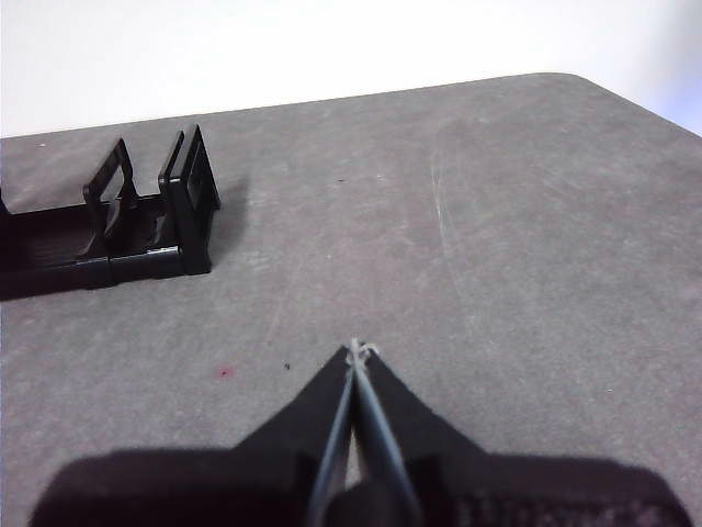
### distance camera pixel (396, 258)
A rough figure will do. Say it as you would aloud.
Thirty-eight centimetres

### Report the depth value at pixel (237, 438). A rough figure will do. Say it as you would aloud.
Twenty-five centimetres

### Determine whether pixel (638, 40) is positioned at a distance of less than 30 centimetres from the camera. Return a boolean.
False

